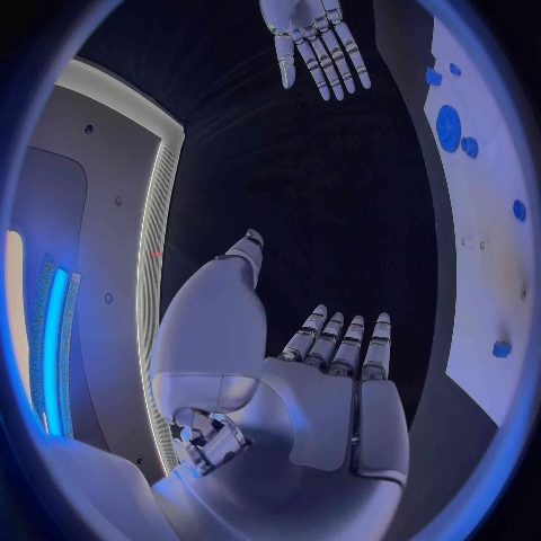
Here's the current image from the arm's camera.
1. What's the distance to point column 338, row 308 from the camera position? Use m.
0.565m
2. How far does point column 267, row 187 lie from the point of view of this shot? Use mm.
735mm
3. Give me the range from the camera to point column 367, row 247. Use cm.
51.7cm
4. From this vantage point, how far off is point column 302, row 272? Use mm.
636mm
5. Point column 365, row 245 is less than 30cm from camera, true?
Nope
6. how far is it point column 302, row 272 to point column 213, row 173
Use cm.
81.9cm
